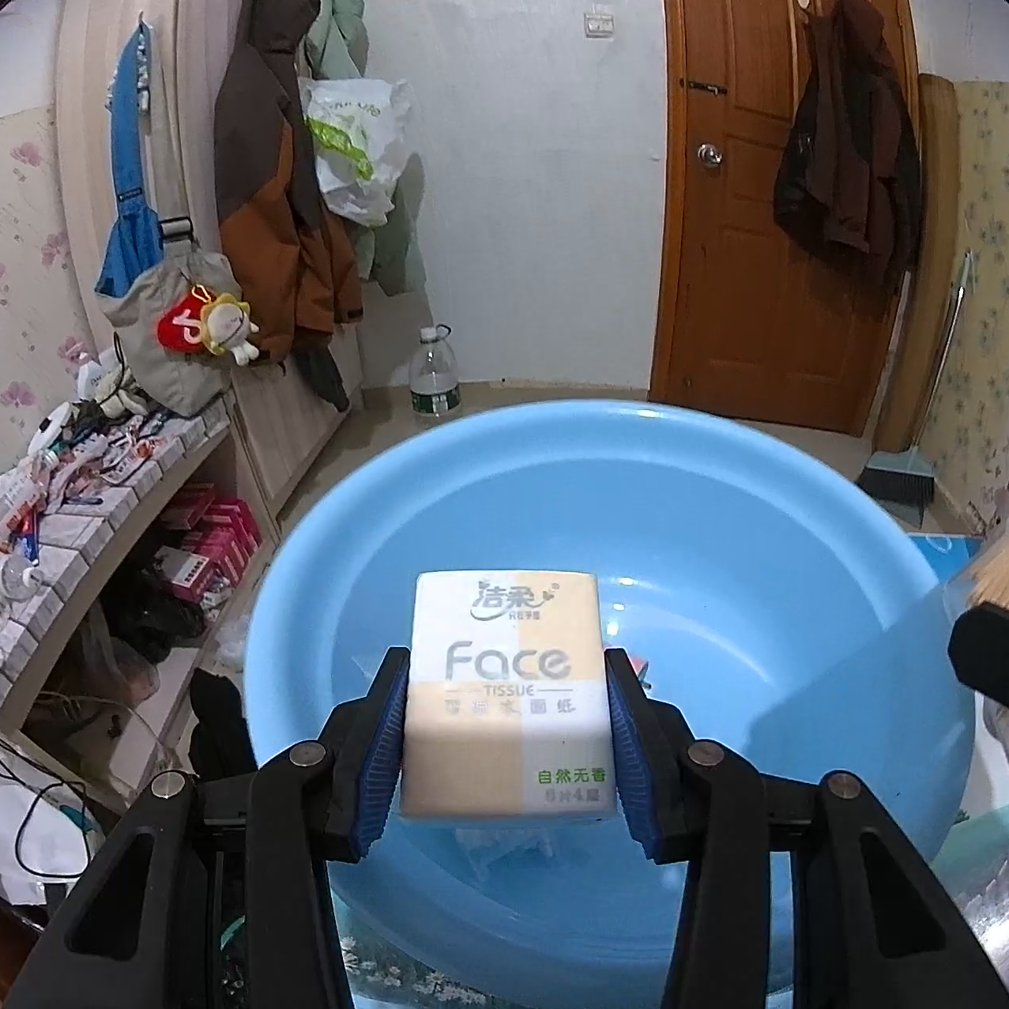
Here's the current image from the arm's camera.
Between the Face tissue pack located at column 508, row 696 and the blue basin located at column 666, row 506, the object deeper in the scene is the blue basin.
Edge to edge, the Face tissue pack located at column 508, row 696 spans 4 cm.
